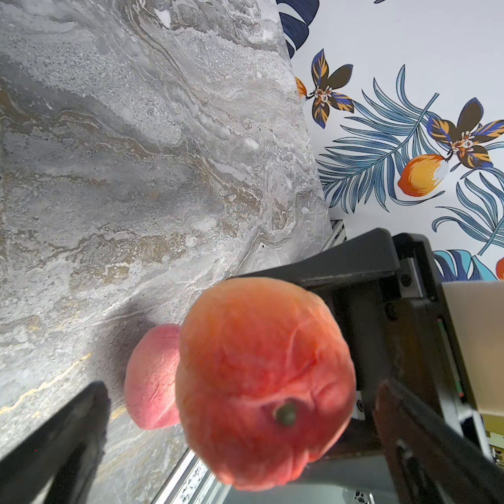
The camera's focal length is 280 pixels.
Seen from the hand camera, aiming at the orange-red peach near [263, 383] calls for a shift up.
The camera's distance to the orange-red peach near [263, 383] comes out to 9 centimetres.
